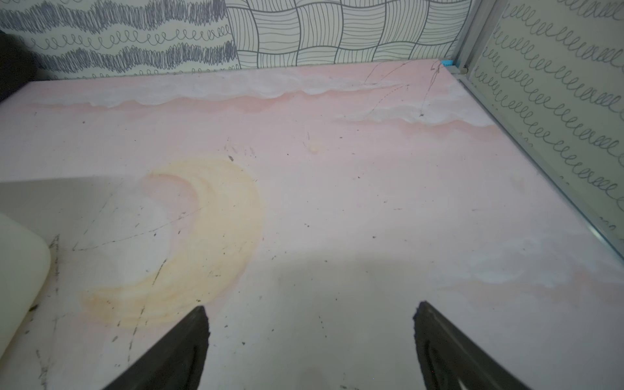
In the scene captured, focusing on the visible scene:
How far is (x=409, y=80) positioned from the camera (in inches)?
13.04

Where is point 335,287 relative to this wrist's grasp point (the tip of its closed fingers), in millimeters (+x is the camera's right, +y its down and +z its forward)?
(19, 14, 63)

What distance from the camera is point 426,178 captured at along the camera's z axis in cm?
21.7

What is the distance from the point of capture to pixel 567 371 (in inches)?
5.07

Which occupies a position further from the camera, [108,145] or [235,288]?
[108,145]

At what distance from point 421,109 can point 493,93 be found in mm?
155

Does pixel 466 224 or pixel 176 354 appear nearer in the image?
pixel 176 354

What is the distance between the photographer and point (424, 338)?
0.088m

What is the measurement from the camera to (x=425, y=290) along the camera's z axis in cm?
15.6

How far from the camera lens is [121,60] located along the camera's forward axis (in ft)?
1.263

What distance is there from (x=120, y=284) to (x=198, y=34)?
374 mm

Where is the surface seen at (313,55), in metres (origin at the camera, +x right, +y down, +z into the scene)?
(0.008, -0.233, 0.402)

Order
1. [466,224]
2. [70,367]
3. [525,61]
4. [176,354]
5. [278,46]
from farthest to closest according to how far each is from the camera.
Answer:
1. [278,46]
2. [525,61]
3. [466,224]
4. [70,367]
5. [176,354]

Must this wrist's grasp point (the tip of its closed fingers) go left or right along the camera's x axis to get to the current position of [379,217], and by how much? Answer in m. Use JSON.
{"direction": "right", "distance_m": 0.062}

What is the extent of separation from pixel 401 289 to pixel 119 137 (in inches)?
13.36

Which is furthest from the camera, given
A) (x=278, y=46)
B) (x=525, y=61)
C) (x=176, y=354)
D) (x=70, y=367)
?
(x=278, y=46)

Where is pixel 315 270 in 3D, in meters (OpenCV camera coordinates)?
(0.005, 0.056, 0.166)

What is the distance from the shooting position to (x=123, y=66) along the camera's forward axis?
0.393 metres

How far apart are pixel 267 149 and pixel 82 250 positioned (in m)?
0.177

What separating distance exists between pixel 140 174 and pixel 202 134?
0.249ft

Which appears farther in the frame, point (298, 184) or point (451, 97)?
point (451, 97)

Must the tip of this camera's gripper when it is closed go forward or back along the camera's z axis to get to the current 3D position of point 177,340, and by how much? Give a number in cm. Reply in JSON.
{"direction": "back", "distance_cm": 2.0}

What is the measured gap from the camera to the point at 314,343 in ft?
0.457

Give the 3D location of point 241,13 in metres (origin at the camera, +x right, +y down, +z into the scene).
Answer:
(-0.107, -0.267, 0.351)

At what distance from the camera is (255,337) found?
142 millimetres

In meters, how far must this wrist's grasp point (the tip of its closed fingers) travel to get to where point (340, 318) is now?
0.063
